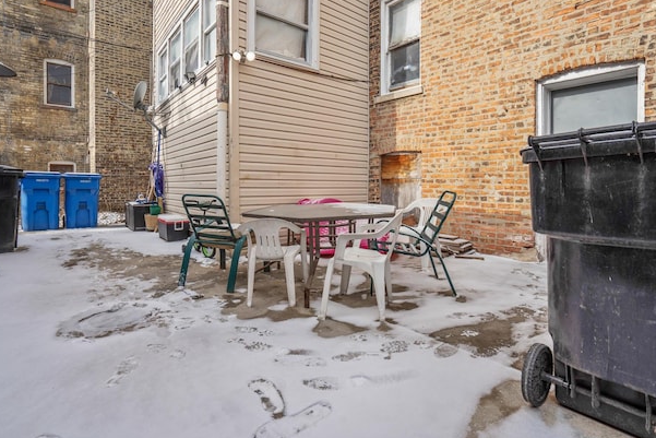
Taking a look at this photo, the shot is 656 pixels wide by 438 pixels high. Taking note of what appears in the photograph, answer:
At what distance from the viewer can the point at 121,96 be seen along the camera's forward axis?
12079mm

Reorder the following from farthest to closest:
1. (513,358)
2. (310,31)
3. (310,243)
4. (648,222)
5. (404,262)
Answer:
(310,31) → (404,262) → (310,243) → (513,358) → (648,222)

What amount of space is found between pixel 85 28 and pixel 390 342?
1472cm

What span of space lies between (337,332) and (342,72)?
5548 millimetres

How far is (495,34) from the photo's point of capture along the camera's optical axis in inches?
205

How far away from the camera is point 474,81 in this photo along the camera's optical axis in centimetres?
545

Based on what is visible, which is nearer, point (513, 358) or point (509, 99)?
point (513, 358)

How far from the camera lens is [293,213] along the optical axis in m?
3.30

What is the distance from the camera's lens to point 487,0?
5264 mm

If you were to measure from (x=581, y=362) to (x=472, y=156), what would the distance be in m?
4.54

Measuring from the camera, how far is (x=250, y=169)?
5.68 meters

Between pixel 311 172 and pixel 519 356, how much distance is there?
4844 millimetres

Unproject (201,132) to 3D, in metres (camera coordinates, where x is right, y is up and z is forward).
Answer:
(-2.13, 1.45, 6.31)

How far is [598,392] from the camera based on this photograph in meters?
1.37

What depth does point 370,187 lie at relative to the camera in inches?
288

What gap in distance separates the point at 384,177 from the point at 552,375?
574 cm

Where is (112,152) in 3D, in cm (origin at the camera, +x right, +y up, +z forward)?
(-668, 207, 1168)

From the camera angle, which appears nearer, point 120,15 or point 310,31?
point 310,31

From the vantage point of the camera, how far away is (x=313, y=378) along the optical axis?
1.91m

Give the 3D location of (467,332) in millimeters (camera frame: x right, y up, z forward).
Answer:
(953, -774, 2513)

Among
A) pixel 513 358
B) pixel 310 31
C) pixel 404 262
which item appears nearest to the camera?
pixel 513 358

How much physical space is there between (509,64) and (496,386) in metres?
4.66
